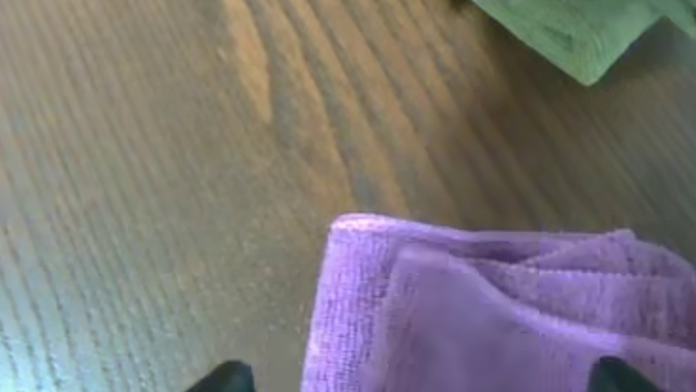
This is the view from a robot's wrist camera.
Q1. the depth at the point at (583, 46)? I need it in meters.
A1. The camera is 0.206 m from the point at (583, 46).

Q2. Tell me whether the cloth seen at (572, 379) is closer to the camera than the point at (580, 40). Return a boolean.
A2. true

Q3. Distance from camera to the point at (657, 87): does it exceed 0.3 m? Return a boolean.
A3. false

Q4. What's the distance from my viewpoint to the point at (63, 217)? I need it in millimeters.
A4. It's about 182 mm away.

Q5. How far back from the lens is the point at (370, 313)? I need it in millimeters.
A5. 152 mm, roughly.

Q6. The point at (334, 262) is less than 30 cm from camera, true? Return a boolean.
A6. true

